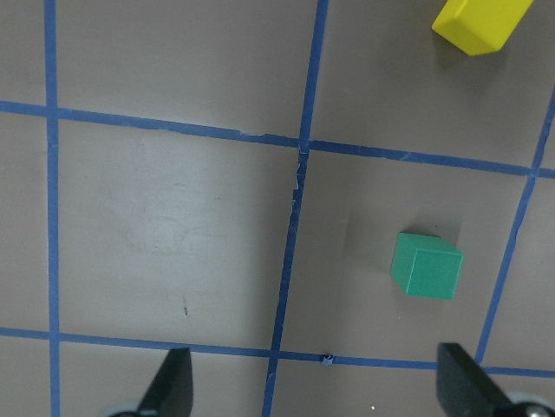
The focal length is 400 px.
Relative to the camera, point (78, 85) sits at a depth of 15 inches.
The segment joining the green cube near (425, 265) and point (242, 262) has a length of 7 inches.
The range from the camera to the green cube near (425, 265) is 15 inches.
Point (304, 233) is at a depth of 17 inches.
